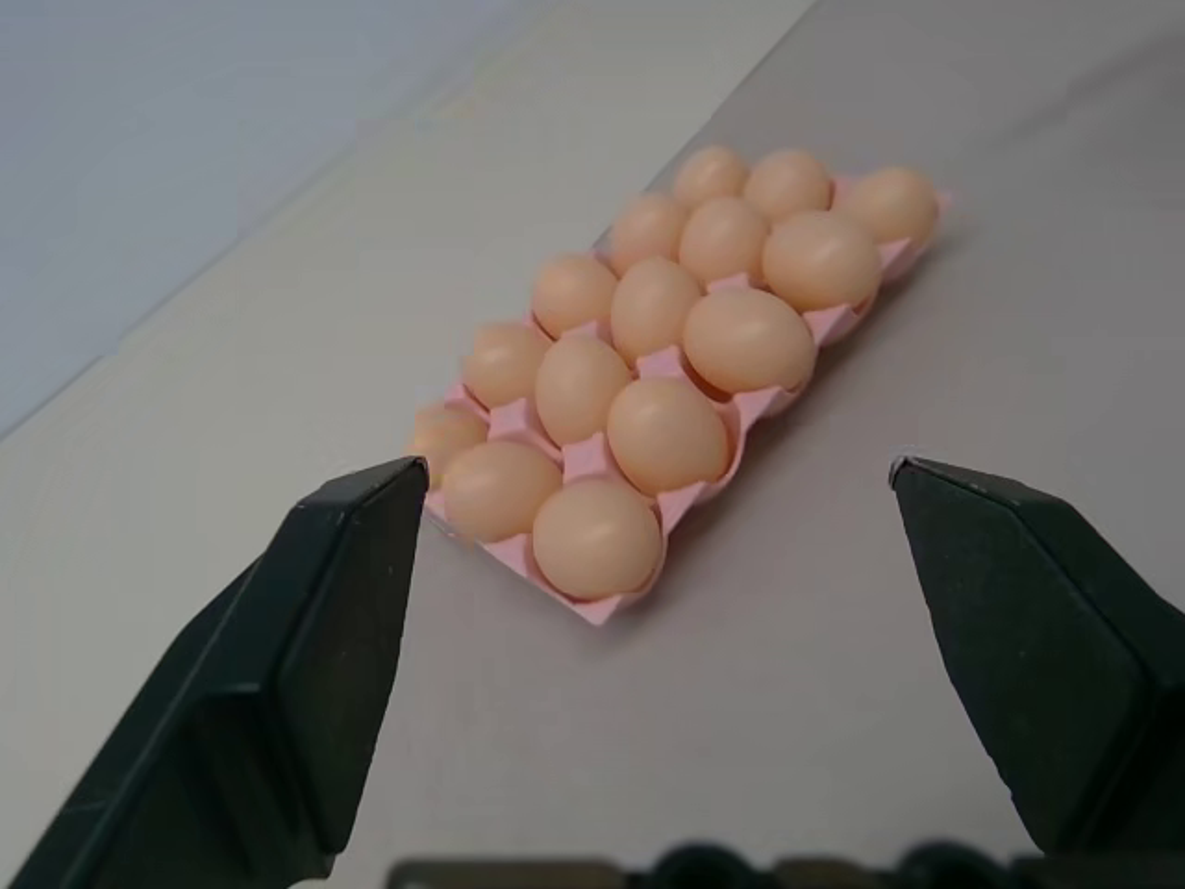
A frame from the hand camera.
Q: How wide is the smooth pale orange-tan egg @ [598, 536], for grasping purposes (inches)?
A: 1.7 in
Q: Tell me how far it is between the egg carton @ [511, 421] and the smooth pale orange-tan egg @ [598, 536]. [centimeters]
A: 7.3 cm
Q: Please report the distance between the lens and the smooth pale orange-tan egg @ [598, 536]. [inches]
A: 9.1 in
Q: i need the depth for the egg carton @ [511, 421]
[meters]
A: 0.284 m
